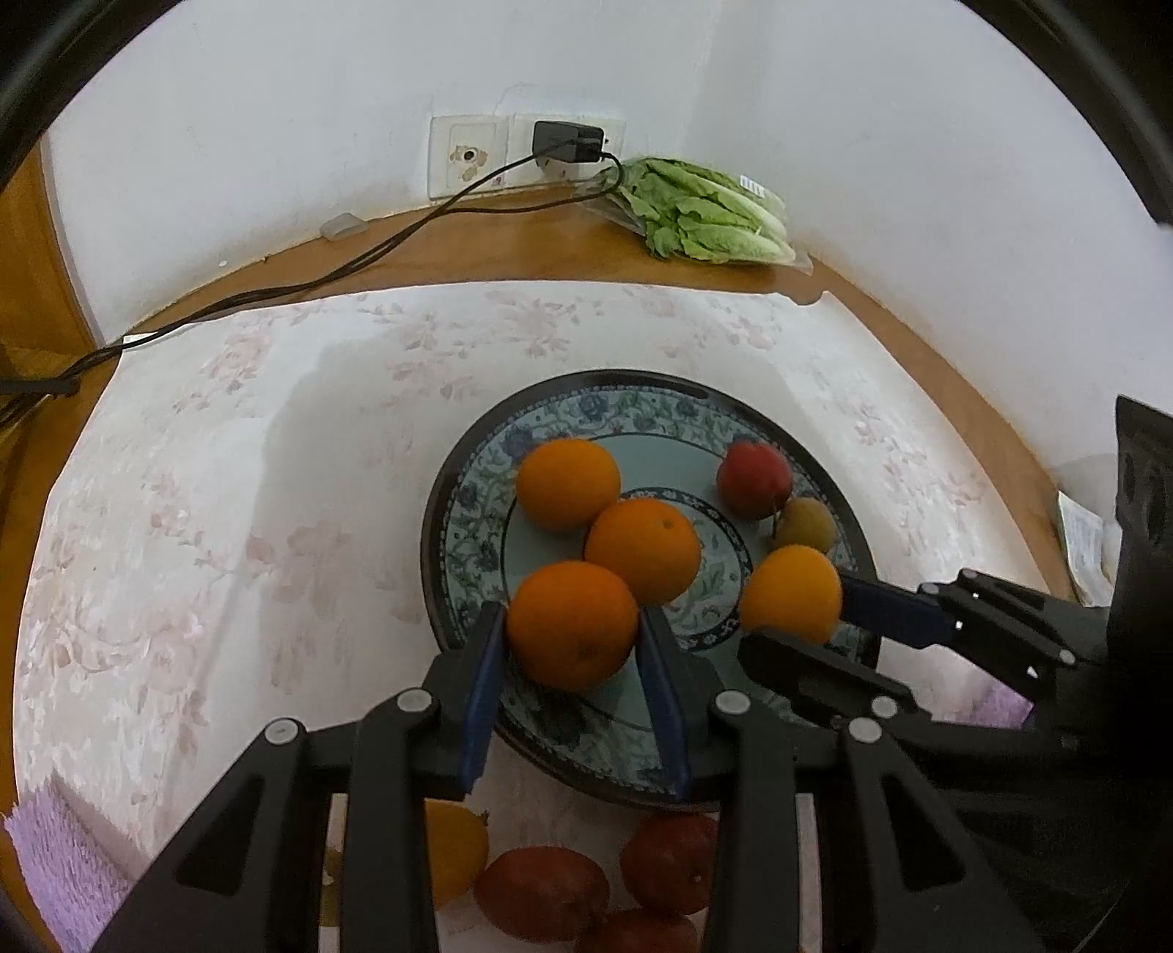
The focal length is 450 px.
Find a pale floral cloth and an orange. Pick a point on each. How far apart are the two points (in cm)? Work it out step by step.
Pale floral cloth: pixel (226, 570), depth ≈ 12.8 cm
Orange: pixel (645, 541), depth ≈ 12.7 cm
Gap across the image ≈ 14.8 cm
Depth gap = 12.8 − 12.7 = 0.1 cm
Total distance = √(gap across the image² + depth gap²) = √(14.8² + 0.1²) = 14.8 cm
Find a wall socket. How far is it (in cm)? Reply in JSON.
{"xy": [466, 146], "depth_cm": 32.5}
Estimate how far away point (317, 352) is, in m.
0.206
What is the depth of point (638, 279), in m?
0.310
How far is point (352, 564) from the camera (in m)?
0.142
